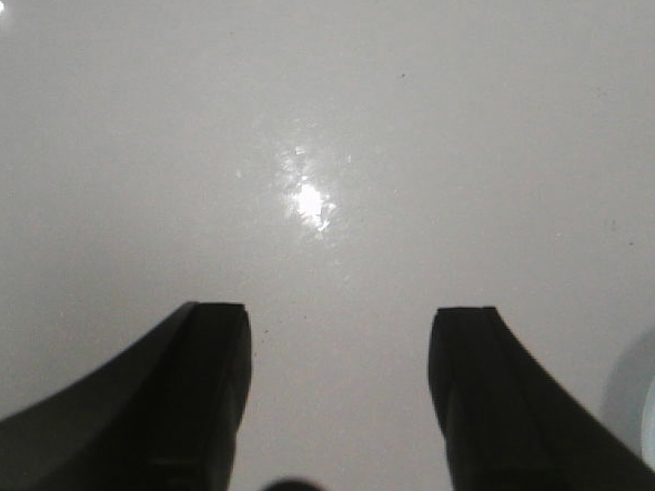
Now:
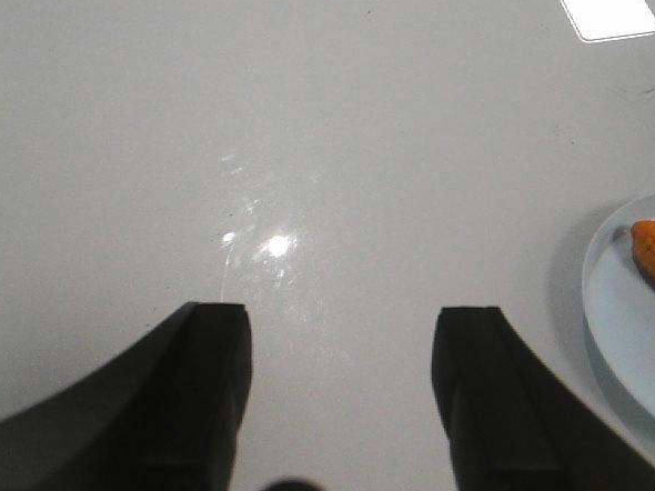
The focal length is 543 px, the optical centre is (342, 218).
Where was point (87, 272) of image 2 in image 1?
hidden
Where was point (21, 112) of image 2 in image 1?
[43, 210]
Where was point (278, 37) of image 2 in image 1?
[301, 109]
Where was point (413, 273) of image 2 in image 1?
hidden
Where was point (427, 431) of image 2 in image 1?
out of view
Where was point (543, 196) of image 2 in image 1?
[595, 309]
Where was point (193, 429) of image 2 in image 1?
on the gripper
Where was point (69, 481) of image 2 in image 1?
on the gripper
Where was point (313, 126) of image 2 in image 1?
[343, 222]
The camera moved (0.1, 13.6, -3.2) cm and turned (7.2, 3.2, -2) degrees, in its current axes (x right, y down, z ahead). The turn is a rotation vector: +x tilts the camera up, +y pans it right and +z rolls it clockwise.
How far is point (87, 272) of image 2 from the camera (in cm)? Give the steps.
Same point in image 1: hidden, so can't triangulate
Depth by eye ≈ 40.3 cm
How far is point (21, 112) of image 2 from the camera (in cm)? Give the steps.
Same point in image 1: (43, 210)
Lens distortion: small
Corrected for the turn = (43, 210) rotated by (-7.2, -3.2, 2) degrees = (0, 268)
Shift in y = 268 − 112 = 156 px
Pixels from centre = 268 − 218 = 50 px
Depth = (focal length × move down − pixels from centre × move ahead) ÷ shift = (543 × 13.6 − 50 × (-3.2)) ÷ 156 = (7384.8 − (-160)) ÷ 156 = 7544.8 ÷ 156 = 48.4 cm
